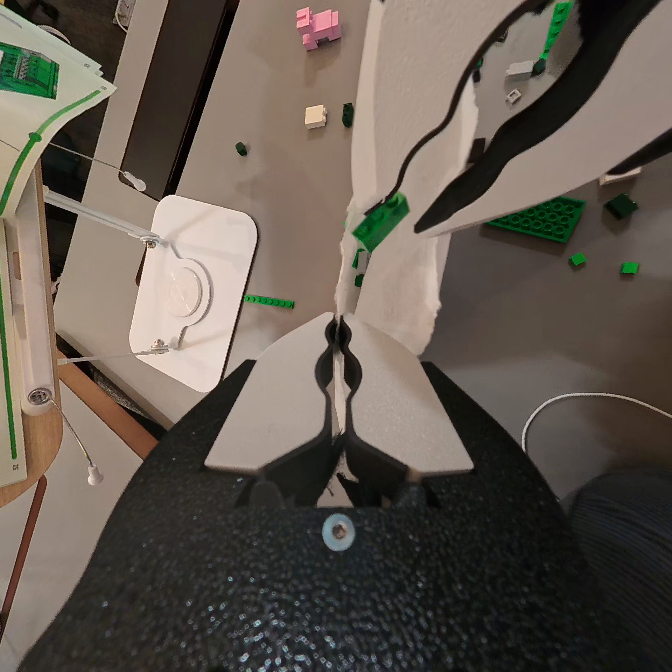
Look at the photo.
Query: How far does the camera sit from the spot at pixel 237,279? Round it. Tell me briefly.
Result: It's 0.33 metres away.
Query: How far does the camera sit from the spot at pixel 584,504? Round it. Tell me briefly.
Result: It's 0.16 metres away.
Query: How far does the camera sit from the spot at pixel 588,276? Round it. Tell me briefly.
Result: It's 0.22 metres away.
